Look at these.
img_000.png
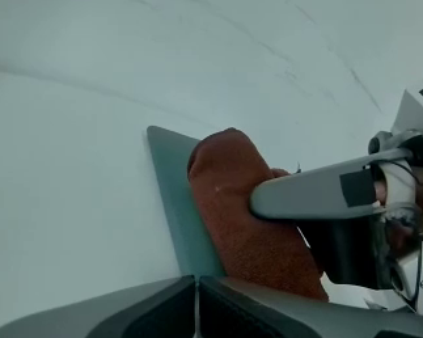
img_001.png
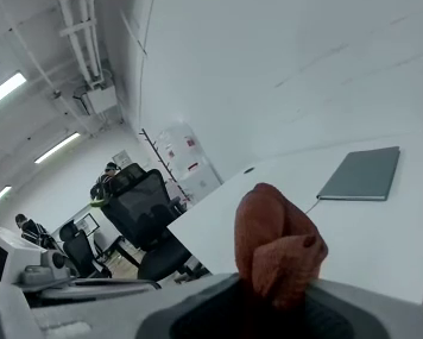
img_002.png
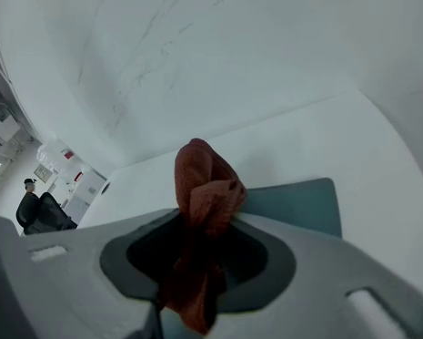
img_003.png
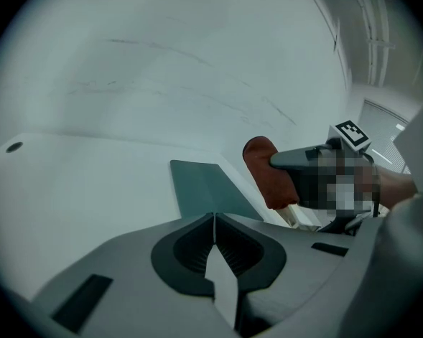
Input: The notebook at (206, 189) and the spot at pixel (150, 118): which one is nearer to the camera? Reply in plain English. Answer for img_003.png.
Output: Of the spot at pixel (150, 118) and the notebook at (206, 189), the one nearer the lens is the notebook at (206, 189).
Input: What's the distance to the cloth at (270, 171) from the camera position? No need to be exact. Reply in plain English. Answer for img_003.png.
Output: The camera's distance to the cloth at (270, 171) comes out to 17 cm.
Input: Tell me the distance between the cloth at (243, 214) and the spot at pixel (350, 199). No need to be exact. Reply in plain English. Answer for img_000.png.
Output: The spot at pixel (350, 199) lies at a distance from the cloth at (243, 214) of about 7 cm.
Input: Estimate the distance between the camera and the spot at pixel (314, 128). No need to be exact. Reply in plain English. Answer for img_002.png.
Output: Measured from the camera, the spot at pixel (314, 128) is 14 cm away.
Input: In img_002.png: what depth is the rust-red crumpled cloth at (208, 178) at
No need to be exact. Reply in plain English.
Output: The range from the camera to the rust-red crumpled cloth at (208, 178) is 11 cm.
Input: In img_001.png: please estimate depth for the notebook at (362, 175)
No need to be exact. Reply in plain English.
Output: The camera is separated from the notebook at (362, 175) by 31 cm.
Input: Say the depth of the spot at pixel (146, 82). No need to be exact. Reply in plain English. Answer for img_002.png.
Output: The camera's distance to the spot at pixel (146, 82) comes out to 20 cm.
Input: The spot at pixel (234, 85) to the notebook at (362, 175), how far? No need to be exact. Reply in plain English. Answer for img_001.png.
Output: The vector from the spot at pixel (234, 85) to the notebook at (362, 175) has a length of 80 cm.
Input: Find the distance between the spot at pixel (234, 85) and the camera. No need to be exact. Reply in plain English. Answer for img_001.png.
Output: The camera's distance to the spot at pixel (234, 85) comes out to 93 cm.
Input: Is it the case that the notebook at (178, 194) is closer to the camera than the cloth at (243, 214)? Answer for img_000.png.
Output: no
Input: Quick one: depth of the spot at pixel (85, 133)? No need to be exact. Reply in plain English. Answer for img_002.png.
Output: The estimated depth of the spot at pixel (85, 133) from the camera is 46 cm.
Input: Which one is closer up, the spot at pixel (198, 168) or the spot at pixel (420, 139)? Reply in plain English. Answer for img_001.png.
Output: The nearer to the camera, of the spot at pixel (198, 168) and the spot at pixel (420, 139), is the spot at pixel (420, 139).
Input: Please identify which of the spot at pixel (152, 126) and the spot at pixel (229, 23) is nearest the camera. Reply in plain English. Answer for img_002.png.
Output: Depth-wise, of the spot at pixel (152, 126) and the spot at pixel (229, 23), the nearer is the spot at pixel (229, 23).
